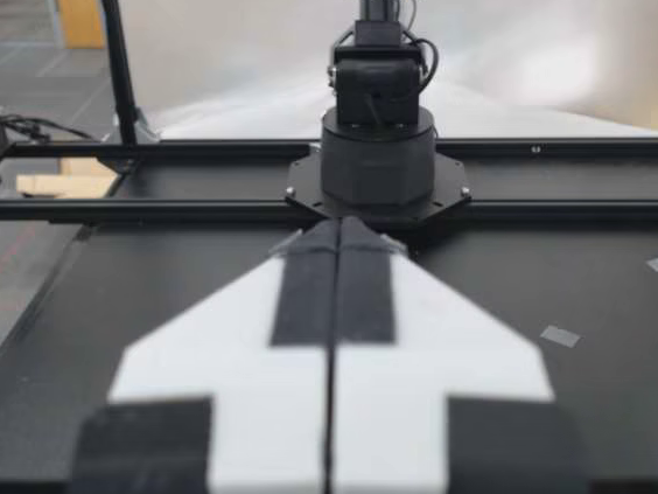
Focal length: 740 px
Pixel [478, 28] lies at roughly 102 cm from the camera.
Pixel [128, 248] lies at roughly 78 cm from the camera.
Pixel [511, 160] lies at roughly 96 cm from the camera.
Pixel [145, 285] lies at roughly 71 cm from the camera.
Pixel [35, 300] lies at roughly 70 cm from the camera.
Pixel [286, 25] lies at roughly 97 cm from the camera.
